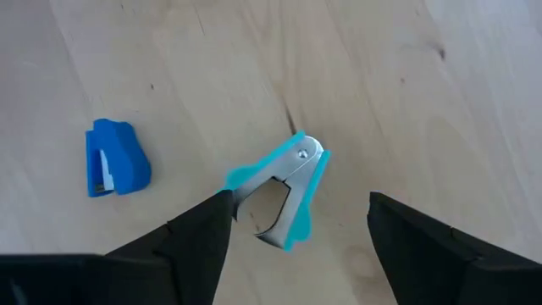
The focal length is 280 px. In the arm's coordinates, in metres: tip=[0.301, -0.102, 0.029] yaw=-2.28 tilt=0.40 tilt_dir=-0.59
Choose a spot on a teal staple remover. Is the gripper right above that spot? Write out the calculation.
Teal staple remover: pixel (292, 165)
Where the gripper would land: (297, 197)
Gap right in the image ~ -0.002 m
Gap up in the image ~ 0.014 m
Image right, in the arm's axes = (cos(yaw), sin(yaw)) = (cos(-2.28), sin(-2.28)) = (-0.651, -0.759)
Image up, in the arm's axes = (-sin(yaw), cos(yaw)) = (0.759, -0.651)
Move = gap right * image right + gap up * image up = -0.002 * (-0.651, -0.759) + 0.014 * (0.759, -0.651) = (0.012, -0.008) m
Goal = tip + move = (0.301, -0.102) + (0.012, -0.008) = (0.313, -0.110) m
Distance to move = sqrt(0.012**2 + (-0.008)**2) = 0.014 m
Lined up (within 0.02 m)? 0.014 < 0.02, so yes
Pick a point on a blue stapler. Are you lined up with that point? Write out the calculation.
Blue stapler: pixel (117, 162)
Where the gripper would land: (297, 197)
Gap right in the image ~ -0.089 m
Gap up in the image ~ 0.016 m
Image right, in the arm's axes = (cos(yaw), sin(yaw)) = (cos(-2.28), sin(-2.28)) = (-0.651, -0.759)
Image up, in the arm's axes = (-sin(yaw), cos(yaw)) = (0.759, -0.651)
Move = gap right * image right + gap up * image up = -0.089 * (-0.651, -0.759) + 0.016 * (0.759, -0.651) = (0.070, 0.057) m
Goal = tip + move = (0.301, -0.102) + (0.070, 0.057) = (0.371, -0.045) m
Distance to move = sqrt(0.070**2 + 0.057**2) = 0.090 m
Lined up (within 0.02 m)? 0.090 >= 0.02, so no
